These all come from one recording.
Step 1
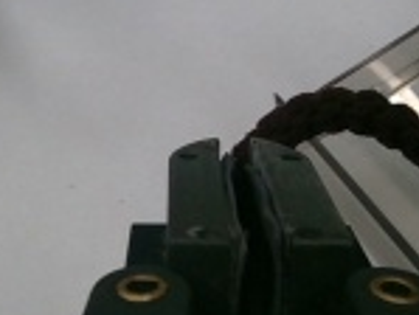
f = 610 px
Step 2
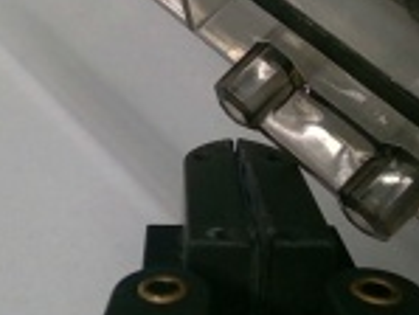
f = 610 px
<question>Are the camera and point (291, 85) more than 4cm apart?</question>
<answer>Yes</answer>
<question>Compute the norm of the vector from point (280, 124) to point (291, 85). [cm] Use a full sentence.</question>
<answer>The 3D distance between point (280, 124) and point (291, 85) comes to 0.6cm.</answer>
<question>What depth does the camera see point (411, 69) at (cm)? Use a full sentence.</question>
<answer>The scene depth at point (411, 69) is 14.9cm.</answer>
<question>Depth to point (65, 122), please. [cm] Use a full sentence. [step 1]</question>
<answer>Point (65, 122) has a depth from the camera of 26.3cm.</answer>
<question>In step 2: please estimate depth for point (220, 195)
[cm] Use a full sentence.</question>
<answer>Measured from the camera, point (220, 195) is 8.4cm away.</answer>
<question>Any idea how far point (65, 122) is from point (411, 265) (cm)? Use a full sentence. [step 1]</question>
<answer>The 3D distance between point (65, 122) and point (411, 265) comes to 14.9cm.</answer>
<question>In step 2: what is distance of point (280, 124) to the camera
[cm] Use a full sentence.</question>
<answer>Measured from the camera, point (280, 124) is 8.9cm away.</answer>
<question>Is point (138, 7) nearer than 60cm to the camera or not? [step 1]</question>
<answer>Yes</answer>
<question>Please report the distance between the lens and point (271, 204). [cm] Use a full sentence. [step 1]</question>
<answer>Point (271, 204) lies at roughly 8.4cm from the camera.</answer>
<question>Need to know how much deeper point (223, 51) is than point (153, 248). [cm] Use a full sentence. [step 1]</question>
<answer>Along the depth axis, point (223, 51) lies beyond point (153, 248) by 19.0cm.</answer>
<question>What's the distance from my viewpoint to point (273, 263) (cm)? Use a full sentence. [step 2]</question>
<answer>Point (273, 263) sits 7.2cm from the camera.</answer>
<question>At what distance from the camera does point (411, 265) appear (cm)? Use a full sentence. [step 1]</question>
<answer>The distance from the camera to point (411, 265) comes out to 21.4cm.</answer>
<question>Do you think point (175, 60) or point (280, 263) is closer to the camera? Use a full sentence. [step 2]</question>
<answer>Of point (175, 60) and point (280, 263), the lower depth value goes to point (280, 263).</answer>
